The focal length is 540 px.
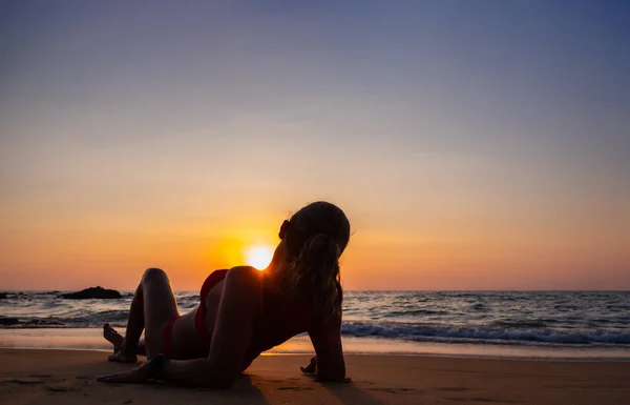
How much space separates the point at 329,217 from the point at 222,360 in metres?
0.98

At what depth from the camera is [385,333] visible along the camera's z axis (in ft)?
36.0

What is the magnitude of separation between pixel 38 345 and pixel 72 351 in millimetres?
1879

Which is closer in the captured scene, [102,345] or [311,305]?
[311,305]

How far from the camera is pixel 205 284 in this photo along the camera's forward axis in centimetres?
321

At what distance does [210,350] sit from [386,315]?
15002mm

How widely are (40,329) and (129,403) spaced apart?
9889 millimetres

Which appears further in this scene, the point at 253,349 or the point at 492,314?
the point at 492,314

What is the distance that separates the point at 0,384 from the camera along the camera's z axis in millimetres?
3455

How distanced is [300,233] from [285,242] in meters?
0.14

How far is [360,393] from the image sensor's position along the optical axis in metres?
3.43

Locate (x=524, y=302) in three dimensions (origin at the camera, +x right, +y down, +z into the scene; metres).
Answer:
(10.30, 4.90, 26.72)

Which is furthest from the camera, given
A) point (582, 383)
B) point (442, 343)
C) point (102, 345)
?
point (442, 343)

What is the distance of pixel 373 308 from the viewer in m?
20.2

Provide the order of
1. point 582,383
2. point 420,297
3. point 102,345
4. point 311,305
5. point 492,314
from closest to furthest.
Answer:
1. point 311,305
2. point 582,383
3. point 102,345
4. point 492,314
5. point 420,297

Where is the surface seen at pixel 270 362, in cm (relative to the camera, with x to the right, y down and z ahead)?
(-46, 164, 560)

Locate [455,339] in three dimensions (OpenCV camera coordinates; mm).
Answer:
(2595, 2527, 10062)

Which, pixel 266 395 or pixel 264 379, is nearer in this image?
pixel 266 395

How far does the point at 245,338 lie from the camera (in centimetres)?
295

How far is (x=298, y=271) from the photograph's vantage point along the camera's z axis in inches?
114

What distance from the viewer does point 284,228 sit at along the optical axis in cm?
298

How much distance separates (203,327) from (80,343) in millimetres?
5847

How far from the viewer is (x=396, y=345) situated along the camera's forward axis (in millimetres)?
8789
